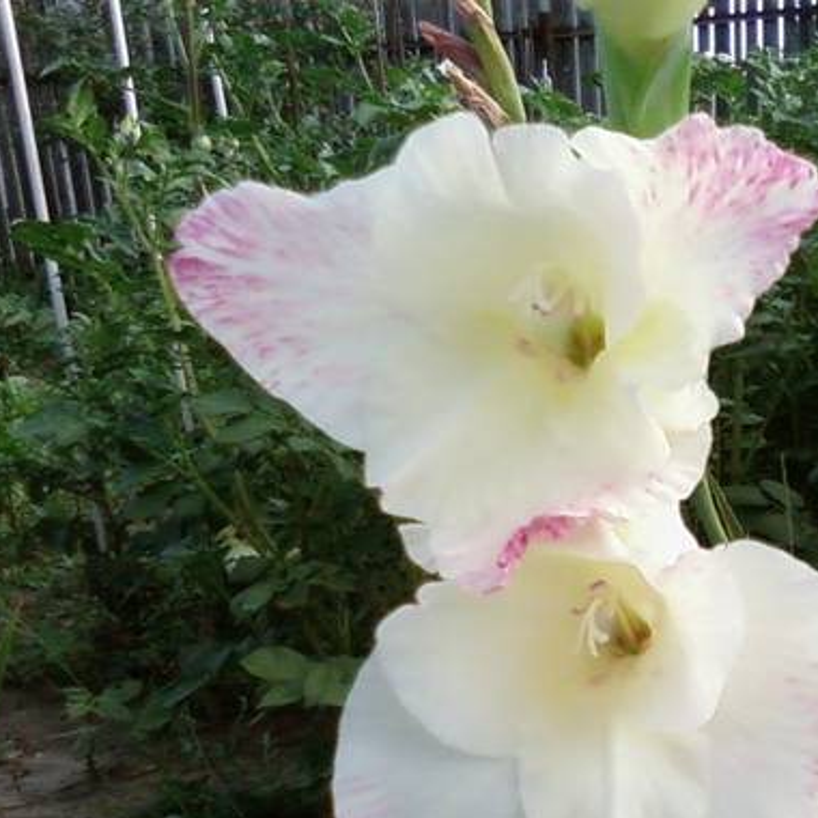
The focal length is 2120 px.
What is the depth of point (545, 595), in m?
0.38
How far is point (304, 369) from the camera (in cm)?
35.4
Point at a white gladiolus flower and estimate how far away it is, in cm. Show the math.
Pixel: (506, 315)
Opposite edges: (229, 347), (778, 276)
Size in the image = √((778 − 229)² + (347 − 276)²) = 554 px
Real size ≈ 9.2 cm
Depth = focal length × real size ÷ size in the image = 2120 × 9.2 ÷ 554 = 35.2 cm
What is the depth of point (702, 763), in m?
0.37
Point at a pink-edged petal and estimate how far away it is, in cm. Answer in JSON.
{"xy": [791, 713], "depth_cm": 36.3}
